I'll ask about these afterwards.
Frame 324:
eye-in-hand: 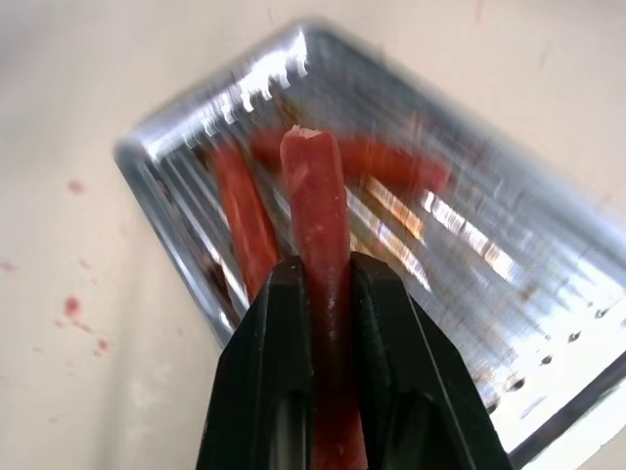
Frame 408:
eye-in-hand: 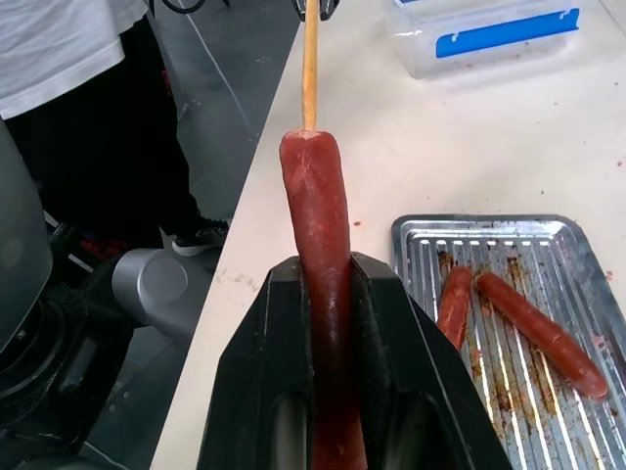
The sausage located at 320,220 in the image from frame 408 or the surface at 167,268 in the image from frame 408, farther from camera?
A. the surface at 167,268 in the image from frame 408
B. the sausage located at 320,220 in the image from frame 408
A. the surface at 167,268 in the image from frame 408
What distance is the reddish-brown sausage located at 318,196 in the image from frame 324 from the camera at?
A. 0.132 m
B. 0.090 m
B. 0.090 m
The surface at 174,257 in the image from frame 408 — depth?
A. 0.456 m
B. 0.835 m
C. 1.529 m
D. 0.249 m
A. 0.456 m
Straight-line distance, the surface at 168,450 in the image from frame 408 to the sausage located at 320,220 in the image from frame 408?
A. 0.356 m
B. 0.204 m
B. 0.204 m
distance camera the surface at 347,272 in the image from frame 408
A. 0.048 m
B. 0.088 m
B. 0.088 m
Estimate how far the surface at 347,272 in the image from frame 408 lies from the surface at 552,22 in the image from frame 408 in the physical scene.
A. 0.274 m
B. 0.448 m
B. 0.448 m
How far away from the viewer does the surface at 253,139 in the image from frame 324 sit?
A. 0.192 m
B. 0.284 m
A. 0.192 m
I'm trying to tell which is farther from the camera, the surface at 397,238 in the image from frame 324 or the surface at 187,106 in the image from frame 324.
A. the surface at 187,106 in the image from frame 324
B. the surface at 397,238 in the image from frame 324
A. the surface at 187,106 in the image from frame 324
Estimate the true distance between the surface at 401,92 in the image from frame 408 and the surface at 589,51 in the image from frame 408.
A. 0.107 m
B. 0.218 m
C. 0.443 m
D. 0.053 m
B. 0.218 m
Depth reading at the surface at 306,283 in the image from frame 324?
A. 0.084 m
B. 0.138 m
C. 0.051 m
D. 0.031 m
A. 0.084 m
